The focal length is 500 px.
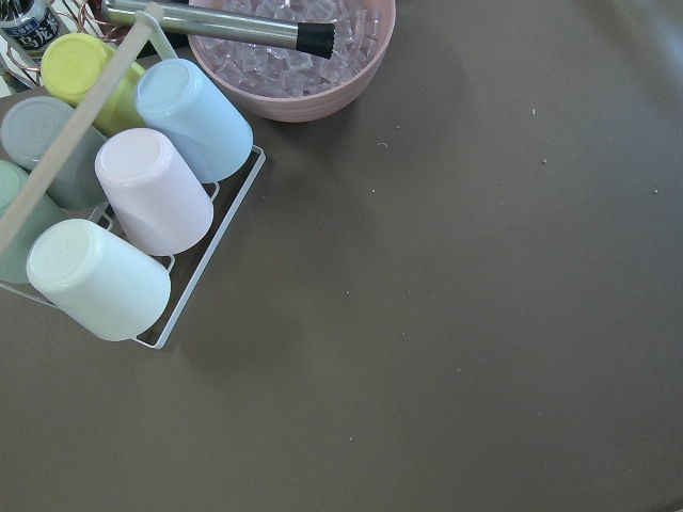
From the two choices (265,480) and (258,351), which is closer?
(265,480)

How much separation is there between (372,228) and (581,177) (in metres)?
0.222

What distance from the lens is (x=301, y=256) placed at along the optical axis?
500 millimetres

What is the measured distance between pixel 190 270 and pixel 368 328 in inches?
7.38

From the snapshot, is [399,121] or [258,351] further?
[399,121]

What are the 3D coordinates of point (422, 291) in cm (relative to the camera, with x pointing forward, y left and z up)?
(48.5, -7.8, -3.2)

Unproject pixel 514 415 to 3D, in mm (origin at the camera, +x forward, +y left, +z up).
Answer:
(447, -156, -141)

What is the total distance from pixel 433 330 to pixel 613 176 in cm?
24.8

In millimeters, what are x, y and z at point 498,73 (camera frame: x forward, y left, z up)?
(553, -175, 207)

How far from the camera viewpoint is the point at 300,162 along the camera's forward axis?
531mm

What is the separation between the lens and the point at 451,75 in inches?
21.84

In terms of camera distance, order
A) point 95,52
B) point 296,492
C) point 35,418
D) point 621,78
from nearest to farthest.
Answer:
point 95,52
point 296,492
point 35,418
point 621,78

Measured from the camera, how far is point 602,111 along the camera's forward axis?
533 millimetres

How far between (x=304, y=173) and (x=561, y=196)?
266 millimetres

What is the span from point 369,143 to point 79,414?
1.287 ft

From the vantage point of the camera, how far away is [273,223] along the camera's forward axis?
0.512 meters

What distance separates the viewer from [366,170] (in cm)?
52.5

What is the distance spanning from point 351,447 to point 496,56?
1.464 feet

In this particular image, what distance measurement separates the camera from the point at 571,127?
20.84 inches

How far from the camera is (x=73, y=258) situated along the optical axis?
0.337 metres

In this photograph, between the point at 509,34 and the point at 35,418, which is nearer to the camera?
the point at 35,418

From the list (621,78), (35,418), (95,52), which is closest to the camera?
(95,52)

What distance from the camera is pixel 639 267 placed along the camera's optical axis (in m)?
0.482
